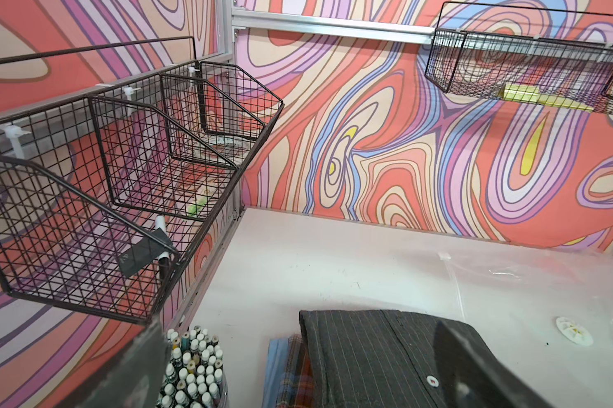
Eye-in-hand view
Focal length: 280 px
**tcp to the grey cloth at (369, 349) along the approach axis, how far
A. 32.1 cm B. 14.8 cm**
B. 14.8 cm

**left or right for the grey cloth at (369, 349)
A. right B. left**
A. right

